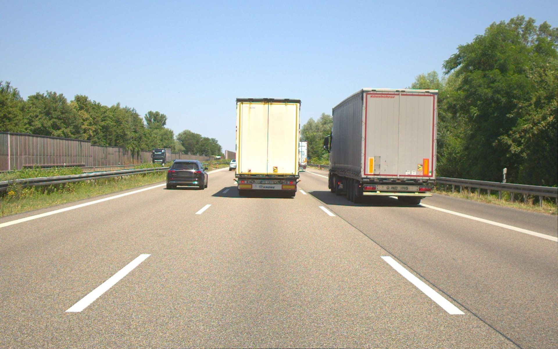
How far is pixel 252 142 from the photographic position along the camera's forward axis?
127 feet

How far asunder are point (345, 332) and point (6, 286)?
482 cm

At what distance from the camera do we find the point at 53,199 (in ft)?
109

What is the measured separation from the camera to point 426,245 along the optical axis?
1797 centimetres

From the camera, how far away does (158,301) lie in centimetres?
1066

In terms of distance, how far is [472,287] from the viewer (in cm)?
1209

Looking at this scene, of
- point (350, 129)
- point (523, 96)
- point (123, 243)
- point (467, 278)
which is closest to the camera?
point (467, 278)

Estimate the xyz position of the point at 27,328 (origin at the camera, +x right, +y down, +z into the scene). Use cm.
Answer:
(-223, 139, 889)

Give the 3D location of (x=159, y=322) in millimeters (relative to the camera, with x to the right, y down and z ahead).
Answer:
(-1111, 1418, 9395)

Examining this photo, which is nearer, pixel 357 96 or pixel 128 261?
pixel 128 261

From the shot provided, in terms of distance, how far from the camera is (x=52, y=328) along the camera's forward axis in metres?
8.92

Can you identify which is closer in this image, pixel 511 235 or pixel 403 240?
pixel 403 240

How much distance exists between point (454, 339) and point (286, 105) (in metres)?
30.6

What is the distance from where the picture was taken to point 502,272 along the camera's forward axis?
1368 cm

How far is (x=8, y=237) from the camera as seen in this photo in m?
18.7

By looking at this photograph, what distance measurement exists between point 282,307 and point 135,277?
3.31 m

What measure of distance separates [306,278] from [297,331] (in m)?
4.04

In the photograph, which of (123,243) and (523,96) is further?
(523,96)

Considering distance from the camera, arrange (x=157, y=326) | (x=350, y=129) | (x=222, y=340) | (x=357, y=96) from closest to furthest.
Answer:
(x=222, y=340) → (x=157, y=326) → (x=357, y=96) → (x=350, y=129)

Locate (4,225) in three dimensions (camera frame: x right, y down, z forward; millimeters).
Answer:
(-6027, 1203, 22024)

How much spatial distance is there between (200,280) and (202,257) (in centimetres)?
305

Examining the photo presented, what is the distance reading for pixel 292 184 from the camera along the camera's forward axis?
39087mm

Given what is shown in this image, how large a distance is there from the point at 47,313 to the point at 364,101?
27.5 m
